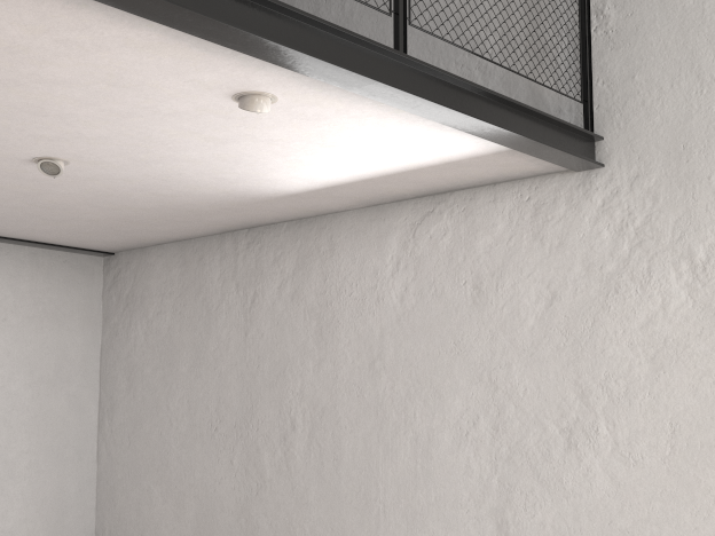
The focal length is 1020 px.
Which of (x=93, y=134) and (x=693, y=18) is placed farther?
(x=693, y=18)

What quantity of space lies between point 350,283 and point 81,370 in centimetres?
256

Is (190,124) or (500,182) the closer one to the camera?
(190,124)

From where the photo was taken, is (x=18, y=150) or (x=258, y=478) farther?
(x=258, y=478)

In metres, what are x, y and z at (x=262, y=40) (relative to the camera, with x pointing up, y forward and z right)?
(0.74, 3.30, -0.31)

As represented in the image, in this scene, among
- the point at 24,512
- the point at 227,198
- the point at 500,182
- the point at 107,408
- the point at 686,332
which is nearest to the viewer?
the point at 686,332

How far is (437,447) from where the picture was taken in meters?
5.46

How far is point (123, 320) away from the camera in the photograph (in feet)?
24.4

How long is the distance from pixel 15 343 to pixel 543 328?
3.87 meters

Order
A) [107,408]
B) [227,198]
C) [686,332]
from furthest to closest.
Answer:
[107,408] > [227,198] > [686,332]

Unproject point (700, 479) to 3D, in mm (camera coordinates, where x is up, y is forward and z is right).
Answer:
(-929, 4518, 1505)

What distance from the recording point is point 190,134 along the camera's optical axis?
443cm

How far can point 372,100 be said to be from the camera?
3.98m

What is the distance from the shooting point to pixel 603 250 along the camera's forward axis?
495 cm

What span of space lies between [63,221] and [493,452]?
10.1 feet

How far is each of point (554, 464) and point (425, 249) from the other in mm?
1385

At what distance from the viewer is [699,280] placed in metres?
4.63

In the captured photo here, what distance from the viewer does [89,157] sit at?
4.81m

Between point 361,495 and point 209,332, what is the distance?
1684mm

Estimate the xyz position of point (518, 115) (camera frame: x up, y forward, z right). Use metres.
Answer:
(0.67, 4.53, 0.71)

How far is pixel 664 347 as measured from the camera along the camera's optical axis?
15.4 ft

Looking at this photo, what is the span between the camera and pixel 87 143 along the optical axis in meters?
4.57

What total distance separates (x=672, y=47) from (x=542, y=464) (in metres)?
2.08
